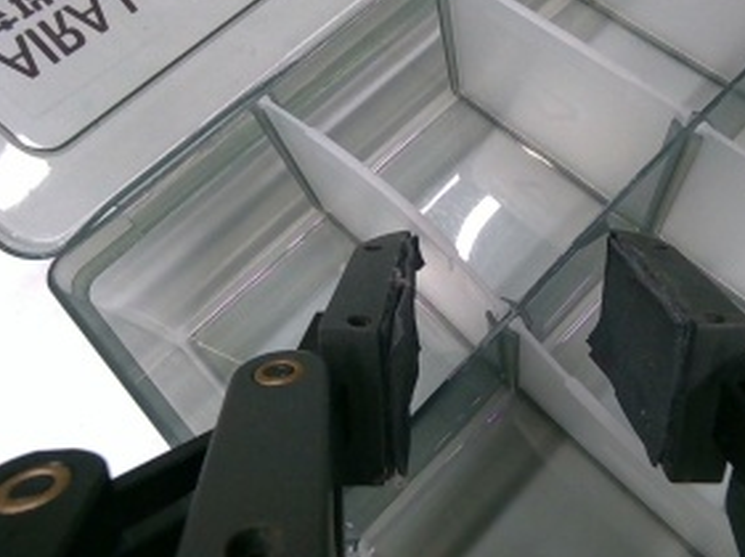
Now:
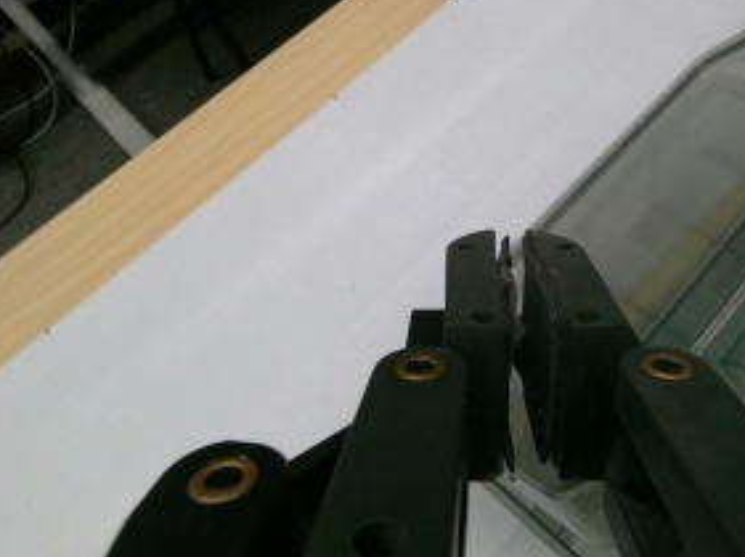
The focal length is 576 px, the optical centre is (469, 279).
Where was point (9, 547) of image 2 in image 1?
out of view
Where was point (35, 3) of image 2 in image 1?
out of view
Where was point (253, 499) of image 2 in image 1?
on the gripper
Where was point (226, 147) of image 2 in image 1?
out of view
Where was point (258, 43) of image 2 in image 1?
out of view
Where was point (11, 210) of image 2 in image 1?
out of view
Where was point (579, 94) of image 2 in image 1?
out of view
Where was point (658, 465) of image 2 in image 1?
on the gripper
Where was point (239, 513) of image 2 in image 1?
on the gripper
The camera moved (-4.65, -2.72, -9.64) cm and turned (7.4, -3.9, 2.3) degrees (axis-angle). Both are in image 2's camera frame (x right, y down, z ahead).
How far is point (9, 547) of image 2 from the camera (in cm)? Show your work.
Match in image 1: out of view, so can't triangulate
Depth ≈ 23.9 cm
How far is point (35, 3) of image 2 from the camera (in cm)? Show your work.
Match in image 1: out of view, so can't triangulate
Depth ≈ 129.3 cm
